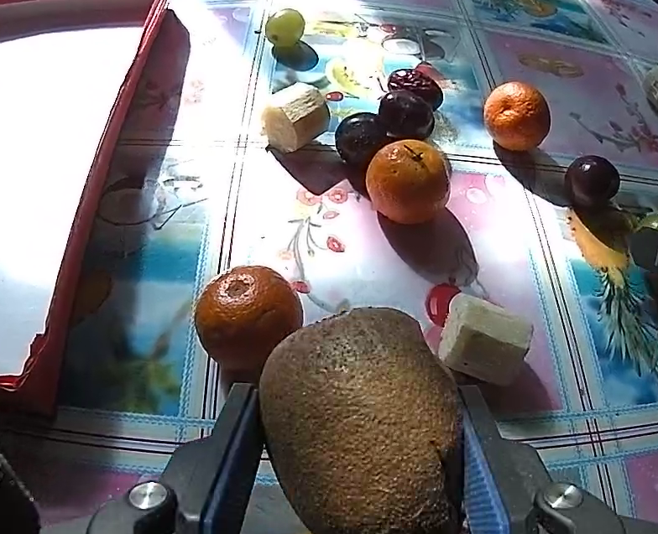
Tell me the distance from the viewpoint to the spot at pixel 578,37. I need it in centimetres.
35.5
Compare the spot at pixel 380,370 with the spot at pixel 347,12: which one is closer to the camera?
spot at pixel 380,370
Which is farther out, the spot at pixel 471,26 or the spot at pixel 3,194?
spot at pixel 471,26
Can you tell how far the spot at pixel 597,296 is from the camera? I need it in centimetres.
21.4
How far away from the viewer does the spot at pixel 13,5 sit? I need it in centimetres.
29.6
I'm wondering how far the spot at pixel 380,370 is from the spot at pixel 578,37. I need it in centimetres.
37.4
